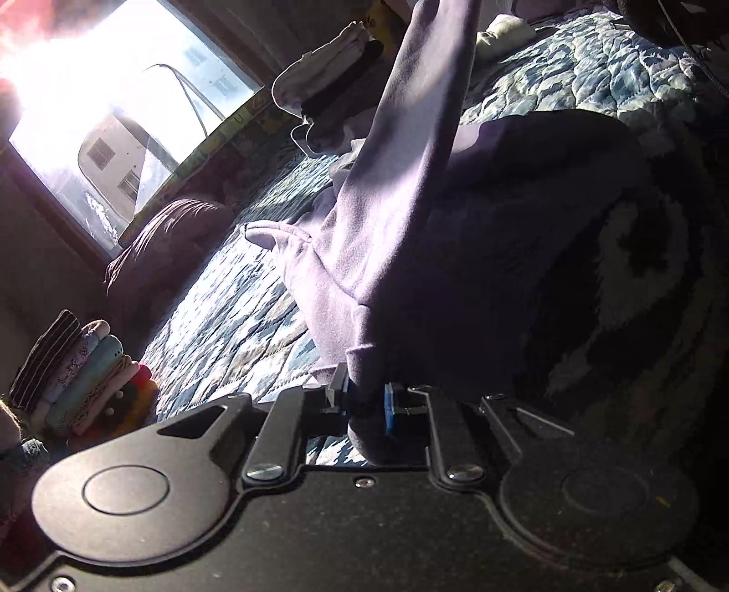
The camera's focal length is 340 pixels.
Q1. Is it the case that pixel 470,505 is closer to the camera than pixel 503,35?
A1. Yep.

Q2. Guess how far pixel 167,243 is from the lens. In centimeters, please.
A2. Around 117.0 cm.

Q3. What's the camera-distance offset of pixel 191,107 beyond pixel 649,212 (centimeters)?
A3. Around 134.6 cm.

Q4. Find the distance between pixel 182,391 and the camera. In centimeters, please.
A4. Around 34.8 cm.

